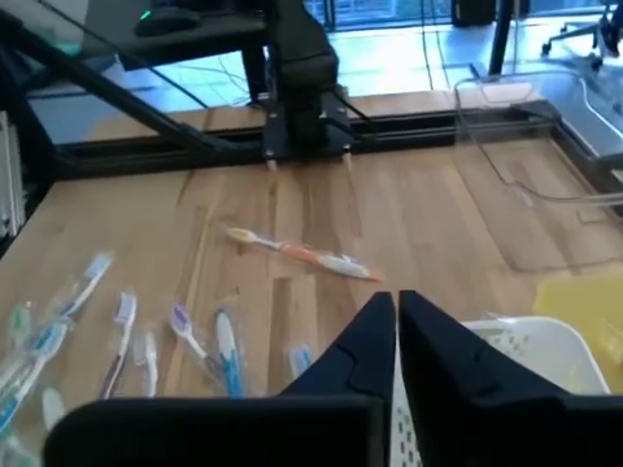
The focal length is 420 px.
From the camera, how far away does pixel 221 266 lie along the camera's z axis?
471 millimetres

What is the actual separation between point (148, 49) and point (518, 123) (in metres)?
0.694

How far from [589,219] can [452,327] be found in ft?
1.568

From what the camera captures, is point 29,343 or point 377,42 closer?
point 29,343

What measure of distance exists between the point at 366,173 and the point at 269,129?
6.46 inches

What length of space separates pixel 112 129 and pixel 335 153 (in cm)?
36.5

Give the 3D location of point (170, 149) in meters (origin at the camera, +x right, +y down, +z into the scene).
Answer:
(-0.199, -0.120, 0.631)

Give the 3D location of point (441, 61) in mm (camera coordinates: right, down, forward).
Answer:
(896, -1178, 2784)

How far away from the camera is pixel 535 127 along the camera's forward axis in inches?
22.94

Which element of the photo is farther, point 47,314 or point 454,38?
point 454,38

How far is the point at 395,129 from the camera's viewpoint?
62.9 cm

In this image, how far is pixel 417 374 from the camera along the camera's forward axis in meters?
0.080

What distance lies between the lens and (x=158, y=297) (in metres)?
0.449

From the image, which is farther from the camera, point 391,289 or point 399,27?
point 399,27

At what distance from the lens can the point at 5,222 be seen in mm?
557

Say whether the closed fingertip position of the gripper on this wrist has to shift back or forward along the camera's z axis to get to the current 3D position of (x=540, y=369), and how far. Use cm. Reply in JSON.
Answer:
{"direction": "forward", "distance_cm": 19.5}

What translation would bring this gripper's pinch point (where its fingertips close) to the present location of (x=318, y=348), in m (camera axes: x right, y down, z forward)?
(-0.016, 0.085, 0.274)

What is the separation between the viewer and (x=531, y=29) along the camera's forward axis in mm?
3003

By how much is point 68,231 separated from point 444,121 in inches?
20.87

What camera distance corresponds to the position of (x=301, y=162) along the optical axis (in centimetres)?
60.2

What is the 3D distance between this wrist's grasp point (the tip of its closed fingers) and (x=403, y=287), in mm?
322

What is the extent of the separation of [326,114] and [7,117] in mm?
395

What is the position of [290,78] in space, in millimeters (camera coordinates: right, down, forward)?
(-24, -189, 520)

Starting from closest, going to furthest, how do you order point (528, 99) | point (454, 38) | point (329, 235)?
point (329, 235) → point (528, 99) → point (454, 38)

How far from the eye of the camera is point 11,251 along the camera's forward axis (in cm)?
52.8

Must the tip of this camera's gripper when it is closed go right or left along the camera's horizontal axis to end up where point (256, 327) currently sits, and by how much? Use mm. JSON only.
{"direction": "left", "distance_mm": 74}

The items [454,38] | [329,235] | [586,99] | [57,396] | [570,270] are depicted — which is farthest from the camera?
[454,38]
